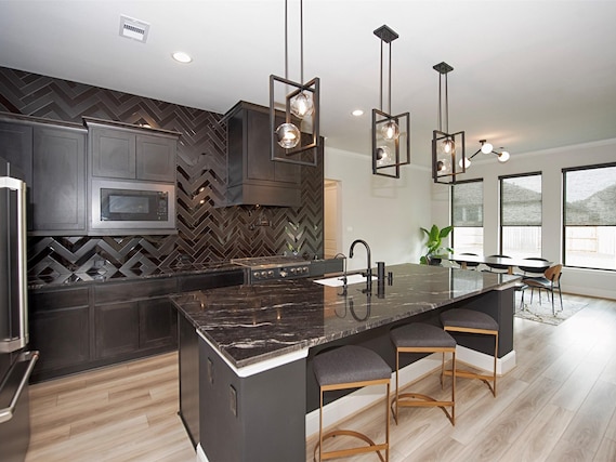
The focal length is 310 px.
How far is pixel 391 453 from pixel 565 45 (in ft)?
11.2

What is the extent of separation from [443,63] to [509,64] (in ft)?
2.06

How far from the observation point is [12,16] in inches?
86.4

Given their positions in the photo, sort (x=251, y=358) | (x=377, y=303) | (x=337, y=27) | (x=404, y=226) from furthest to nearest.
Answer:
(x=404, y=226)
(x=337, y=27)
(x=377, y=303)
(x=251, y=358)

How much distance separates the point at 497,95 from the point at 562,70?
25.4 inches

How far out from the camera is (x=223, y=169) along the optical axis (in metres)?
4.20

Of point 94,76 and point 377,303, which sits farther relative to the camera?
point 94,76

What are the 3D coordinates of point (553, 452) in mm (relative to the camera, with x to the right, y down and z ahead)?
(1493, 1352, 1926)

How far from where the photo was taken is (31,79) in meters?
3.02

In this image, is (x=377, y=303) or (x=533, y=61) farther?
(x=533, y=61)

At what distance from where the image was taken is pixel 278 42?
2.58 m

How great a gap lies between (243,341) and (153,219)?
258 centimetres

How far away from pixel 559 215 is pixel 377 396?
600cm

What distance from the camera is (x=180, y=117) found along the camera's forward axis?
388cm

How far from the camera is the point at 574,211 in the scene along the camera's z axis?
6.14 meters

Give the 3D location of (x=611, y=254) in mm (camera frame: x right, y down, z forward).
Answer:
(5496, 436, 5766)

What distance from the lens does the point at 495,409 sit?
2367mm

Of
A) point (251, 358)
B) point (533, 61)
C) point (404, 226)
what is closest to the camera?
point (251, 358)

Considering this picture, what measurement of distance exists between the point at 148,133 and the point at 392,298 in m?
3.02

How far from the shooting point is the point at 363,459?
1.86 metres

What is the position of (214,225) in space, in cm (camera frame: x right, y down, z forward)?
(-125, -7, 414)

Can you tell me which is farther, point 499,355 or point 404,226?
point 404,226

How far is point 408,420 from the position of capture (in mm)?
2234
